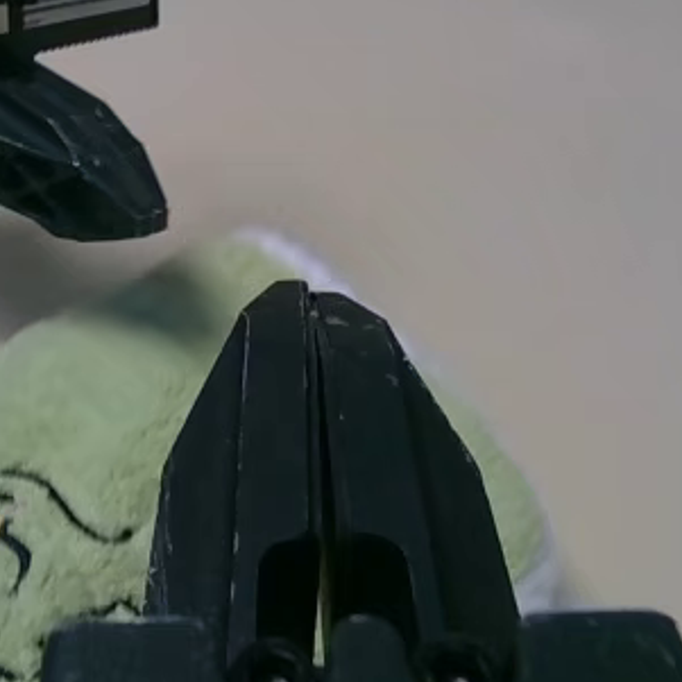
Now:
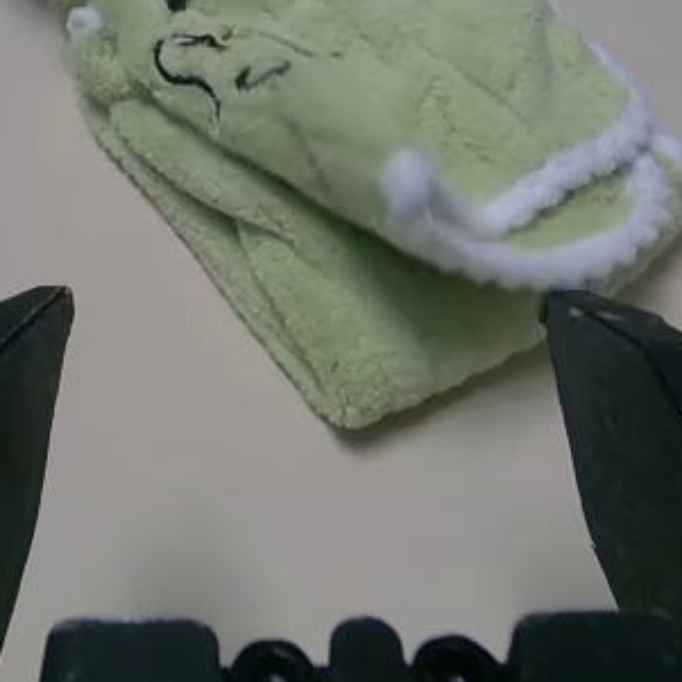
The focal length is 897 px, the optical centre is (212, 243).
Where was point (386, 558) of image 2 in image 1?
out of view
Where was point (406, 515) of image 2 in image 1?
out of view
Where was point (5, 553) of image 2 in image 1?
on the gripper
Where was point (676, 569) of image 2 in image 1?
on the gripper
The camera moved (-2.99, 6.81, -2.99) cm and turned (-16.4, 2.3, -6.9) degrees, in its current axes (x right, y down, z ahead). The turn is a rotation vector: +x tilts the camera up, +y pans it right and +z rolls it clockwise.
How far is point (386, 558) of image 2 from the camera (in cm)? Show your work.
Match in image 1: out of view, so can't triangulate
Depth by eye ≈ 17.7 cm
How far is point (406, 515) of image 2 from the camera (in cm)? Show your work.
Match in image 1: out of view, so can't triangulate
Depth by eye ≈ 18.3 cm
